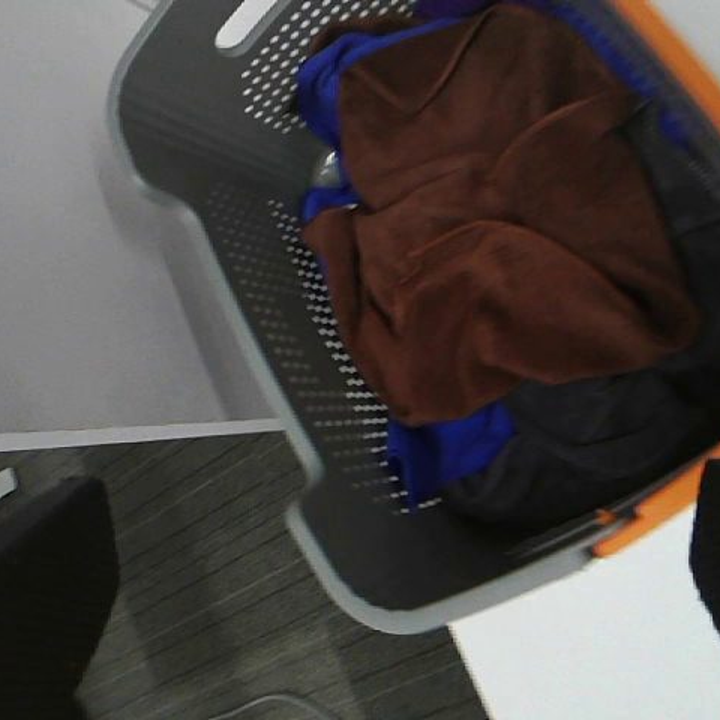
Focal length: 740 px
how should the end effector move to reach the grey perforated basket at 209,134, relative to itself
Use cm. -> 12.2 left, 1.6 up, 41.9 forward
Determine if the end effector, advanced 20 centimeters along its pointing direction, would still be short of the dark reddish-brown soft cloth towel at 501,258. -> yes
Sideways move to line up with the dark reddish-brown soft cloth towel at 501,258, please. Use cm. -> 6.5 right
